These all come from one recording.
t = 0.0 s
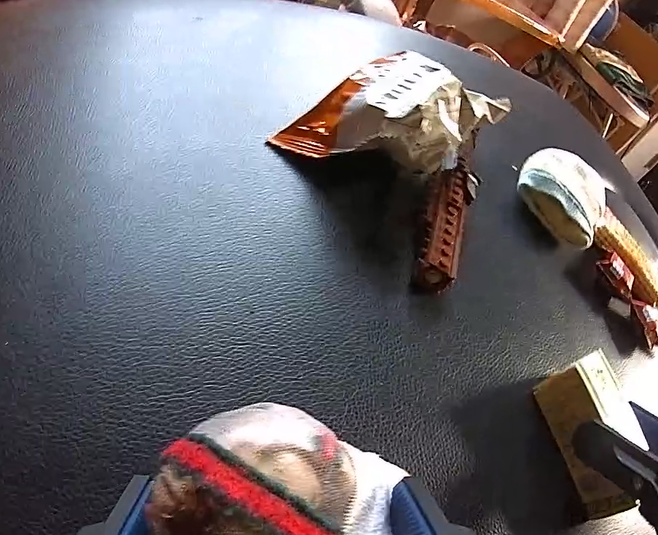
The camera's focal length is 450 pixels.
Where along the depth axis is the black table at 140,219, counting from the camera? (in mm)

170mm

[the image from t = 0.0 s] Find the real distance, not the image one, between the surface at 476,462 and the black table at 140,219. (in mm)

168mm

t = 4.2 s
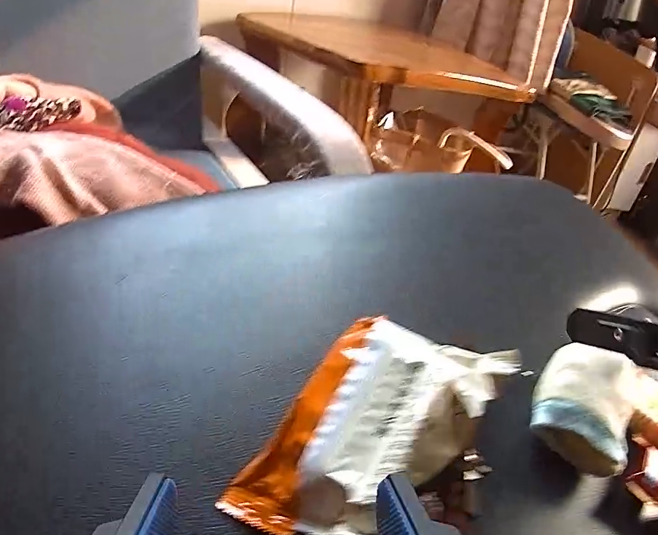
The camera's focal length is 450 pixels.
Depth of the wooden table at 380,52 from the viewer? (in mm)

791mm

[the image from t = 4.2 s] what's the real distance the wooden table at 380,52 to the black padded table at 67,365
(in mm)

789mm

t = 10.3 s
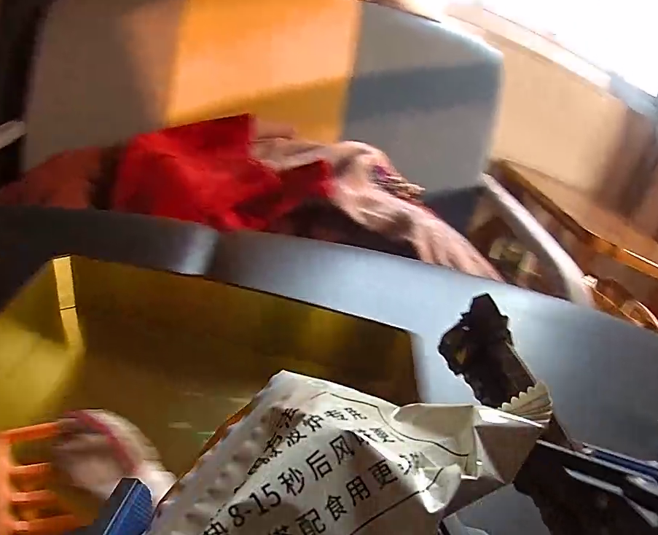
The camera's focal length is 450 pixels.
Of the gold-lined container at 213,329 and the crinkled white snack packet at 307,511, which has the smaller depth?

the crinkled white snack packet

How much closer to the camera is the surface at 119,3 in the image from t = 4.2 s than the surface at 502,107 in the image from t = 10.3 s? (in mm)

674mm

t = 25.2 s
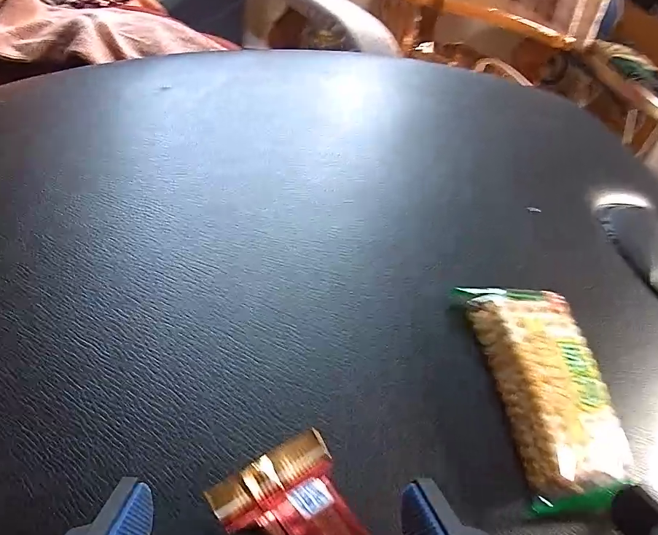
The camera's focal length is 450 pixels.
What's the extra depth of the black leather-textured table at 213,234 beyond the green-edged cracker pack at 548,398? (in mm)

43mm

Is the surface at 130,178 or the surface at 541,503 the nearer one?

the surface at 541,503

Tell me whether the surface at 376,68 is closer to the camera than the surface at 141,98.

no

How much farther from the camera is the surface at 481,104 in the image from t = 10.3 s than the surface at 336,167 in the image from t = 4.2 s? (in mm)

520mm

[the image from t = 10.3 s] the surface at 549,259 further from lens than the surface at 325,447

yes

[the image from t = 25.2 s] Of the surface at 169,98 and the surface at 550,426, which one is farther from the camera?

the surface at 169,98

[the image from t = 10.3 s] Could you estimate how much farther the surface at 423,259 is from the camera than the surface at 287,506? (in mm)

555mm

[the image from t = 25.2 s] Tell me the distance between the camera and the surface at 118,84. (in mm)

287mm

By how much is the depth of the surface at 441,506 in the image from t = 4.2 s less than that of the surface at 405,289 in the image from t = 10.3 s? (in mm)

317mm

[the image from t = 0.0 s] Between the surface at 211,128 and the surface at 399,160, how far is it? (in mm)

95mm

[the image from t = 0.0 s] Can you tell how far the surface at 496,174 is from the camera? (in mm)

306mm

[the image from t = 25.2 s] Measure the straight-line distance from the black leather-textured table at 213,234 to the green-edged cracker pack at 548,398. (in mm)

161mm

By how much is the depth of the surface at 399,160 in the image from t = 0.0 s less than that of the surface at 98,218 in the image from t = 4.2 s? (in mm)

93mm

